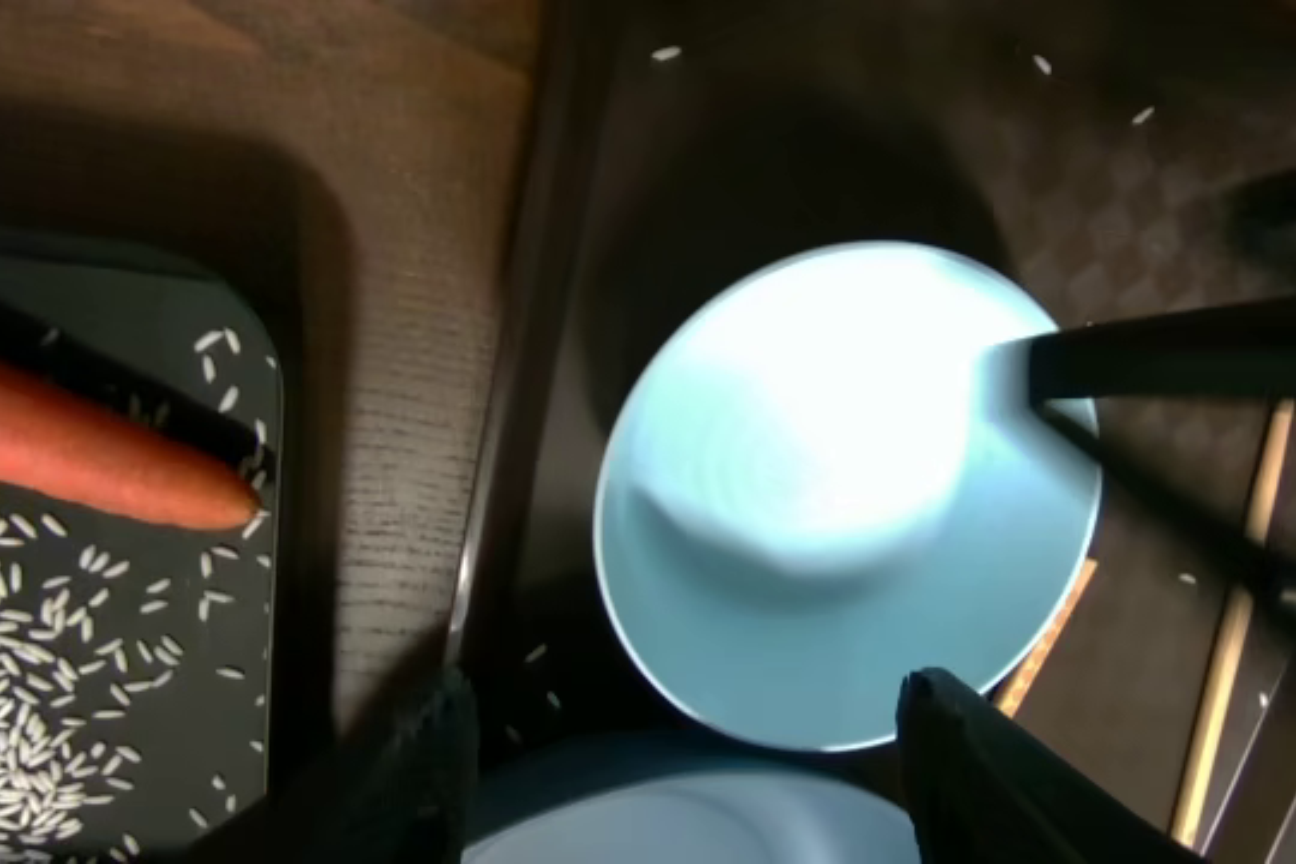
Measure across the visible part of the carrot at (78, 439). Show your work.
Actual size ≈ 2.2 cm
Edge pixels: (55, 496), (94, 403)
Size in the image = √((94 − 55)² + (496 − 403)²) = 101 px
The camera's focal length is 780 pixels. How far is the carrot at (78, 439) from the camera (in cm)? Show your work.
Depth = focal length × actual size ÷ size in the image = 780 × 2.2 ÷ 101 = 17.0 cm
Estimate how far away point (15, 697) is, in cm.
19.3
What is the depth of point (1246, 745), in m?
0.283
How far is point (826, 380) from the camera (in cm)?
21.4
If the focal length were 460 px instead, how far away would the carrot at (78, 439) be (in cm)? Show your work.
Depth = focal length × actual size ÷ size in the image = 460 × 2.2 ÷ 101 = 10.0 cm
